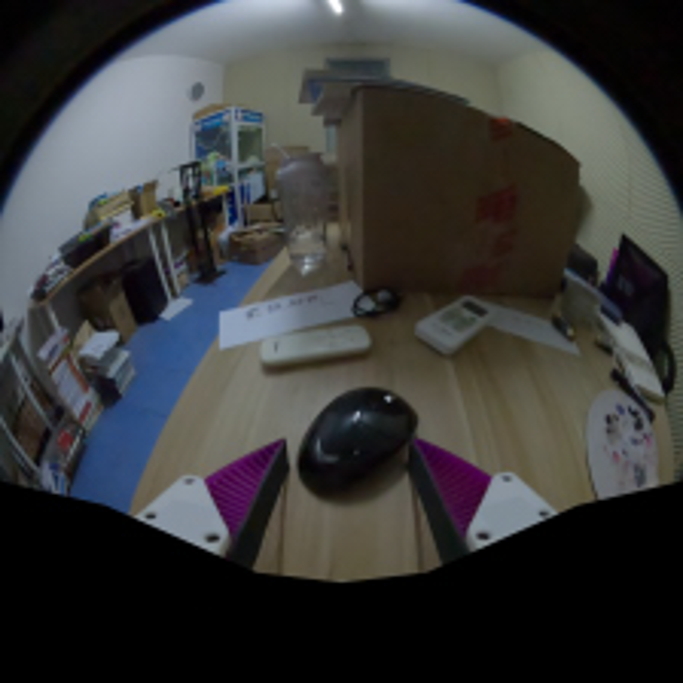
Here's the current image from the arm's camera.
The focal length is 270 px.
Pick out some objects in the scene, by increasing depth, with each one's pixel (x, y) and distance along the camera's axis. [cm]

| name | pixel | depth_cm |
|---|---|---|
| black computer mouse | [364, 428] | 17.3 |
| white remote control | [291, 349] | 28.6 |
| large cardboard box | [437, 193] | 30.1 |
| white air conditioner remote | [449, 327] | 30.6 |
| white paper sheet | [522, 324] | 33.7 |
| white paper sheet | [257, 321] | 35.5 |
| black cable | [385, 300] | 36.5 |
| clear glass vase | [303, 181] | 37.1 |
| large cardboard box | [254, 245] | 235.1 |
| large cardboard box | [254, 211] | 274.8 |

